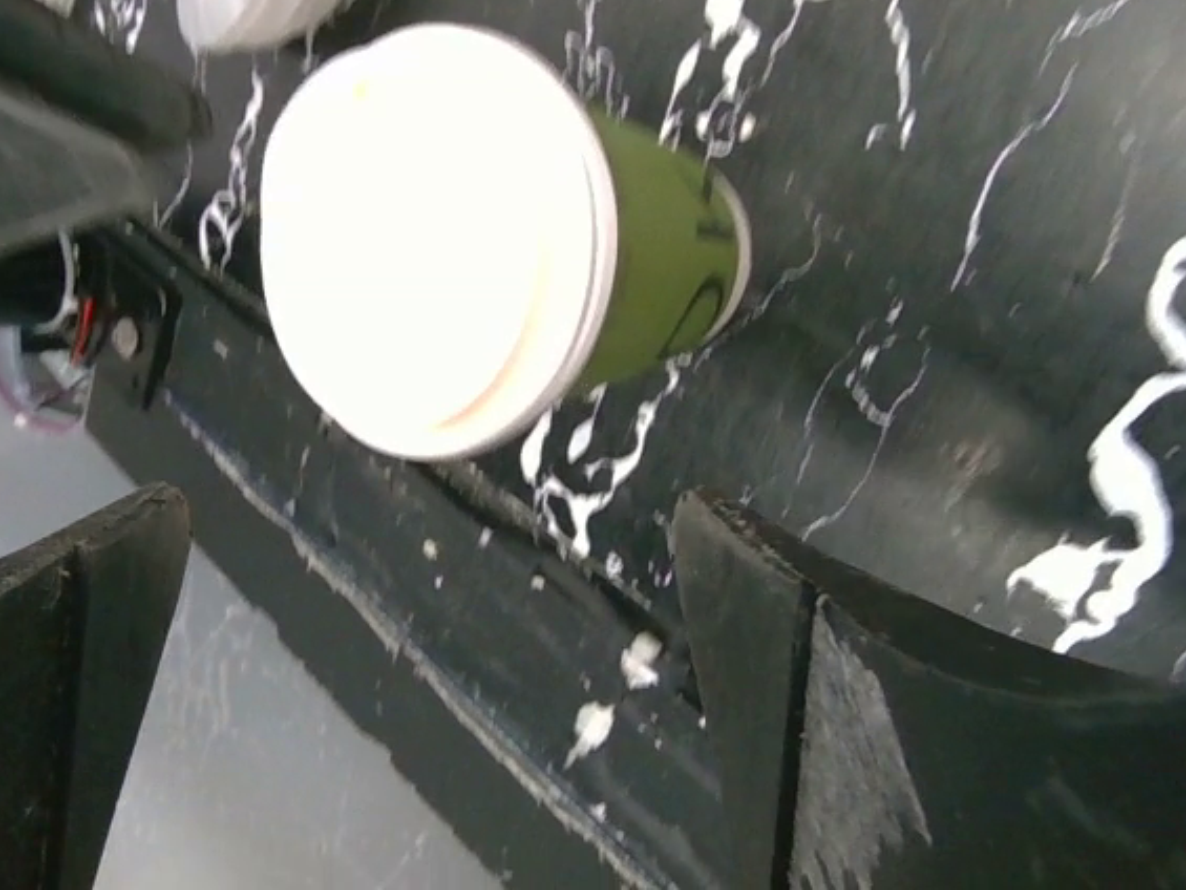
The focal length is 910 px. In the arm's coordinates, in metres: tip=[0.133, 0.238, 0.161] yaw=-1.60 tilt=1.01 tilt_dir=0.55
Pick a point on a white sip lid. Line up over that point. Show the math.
White sip lid: pixel (435, 181)
Going straight down, the gripper lands at: (779, 420)
Error right in the image ≈ -0.022 m
Error up in the image ≈ 0.056 m
Image right, in the arm's axes = (cos(yaw), sin(yaw)) = (cos(-1.60), sin(-1.60)) = (-0.029, -1.000)
Image up, in the arm's axes = (-sin(yaw), cos(yaw)) = (1.000, -0.029)
Move = error right × image right + error up × image up = -0.022 × (-0.029, -1.000) + 0.056 × (1.000, -0.029) = (0.057, 0.020) m
Goal = tip + move = (0.133, 0.238) + (0.057, 0.020) = (0.190, 0.258) m
Length of the move = √(0.057² + 0.020²) = 0.060 m
Lined up before moving (within 0.02 m)? 0.060 ≥ 0.02, so no
